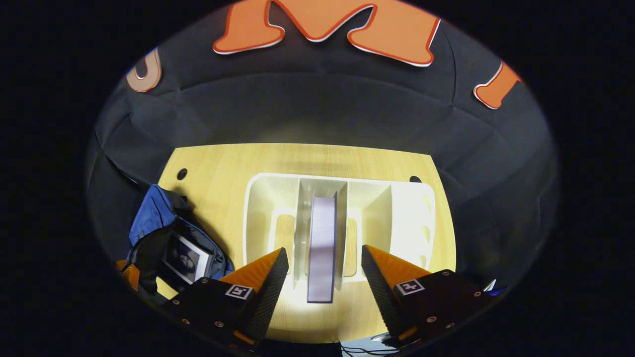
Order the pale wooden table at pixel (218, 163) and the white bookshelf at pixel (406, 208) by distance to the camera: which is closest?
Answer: The white bookshelf is closer to the camera.
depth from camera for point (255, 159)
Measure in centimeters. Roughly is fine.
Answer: It's 50 cm away.
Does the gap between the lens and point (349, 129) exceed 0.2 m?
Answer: Yes.
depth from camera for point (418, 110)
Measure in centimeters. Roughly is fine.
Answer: About 28 cm.
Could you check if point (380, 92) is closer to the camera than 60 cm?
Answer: Yes.
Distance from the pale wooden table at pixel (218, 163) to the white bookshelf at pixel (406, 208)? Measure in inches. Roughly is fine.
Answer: Roughly 23 in in a straight line.
